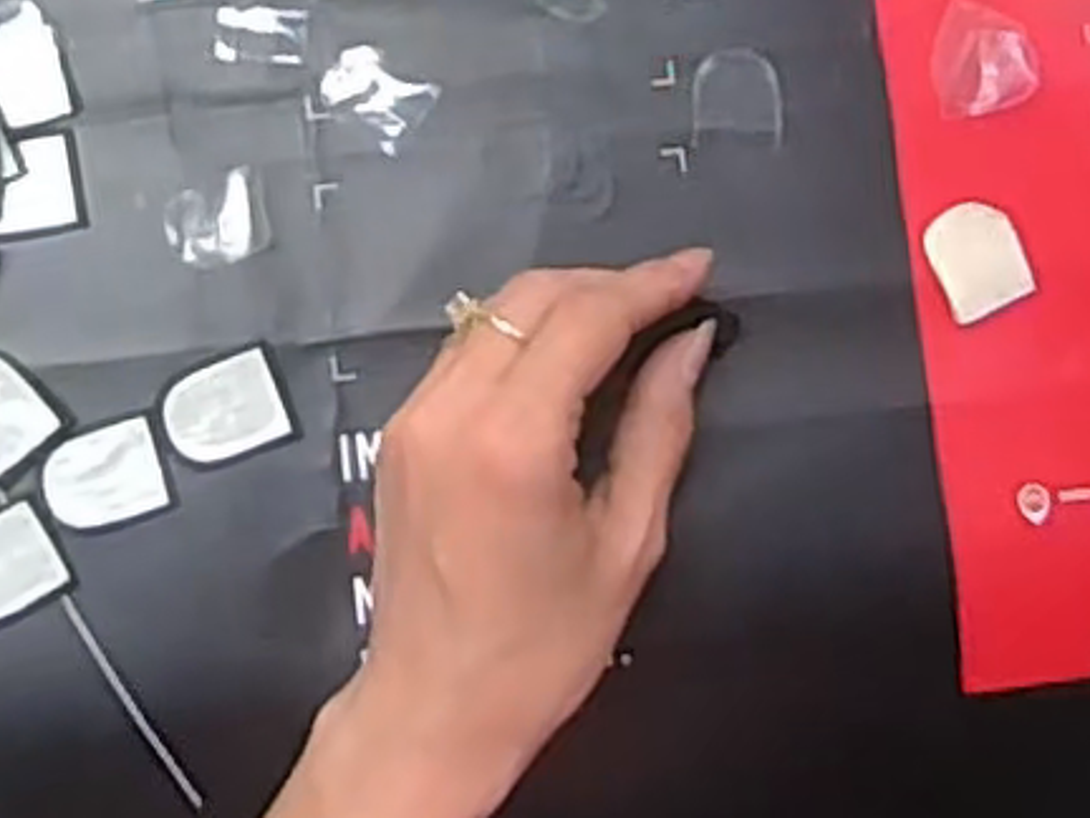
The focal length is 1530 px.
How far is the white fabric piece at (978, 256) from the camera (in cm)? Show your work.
Endpoints: (952, 205), (1000, 311)
True span: about 3.2 cm
Span in pixels = sqrt((1000 - 952)^2 + (311 - 205)^2) = 116 px
Distance = focal length * true span / span in pixels = 1530 * 3.2 / 116 = 42.2 cm
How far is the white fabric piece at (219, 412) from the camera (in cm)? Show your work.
Endpoints: (166, 433), (280, 389)
True span: about 3.2 cm
Span in pixels = sqrt((280 - 166)^2 + (433 - 389)^2) = 122 px
Distance = focal length * true span / span in pixels = 1530 * 3.2 / 122 = 40.1 cm
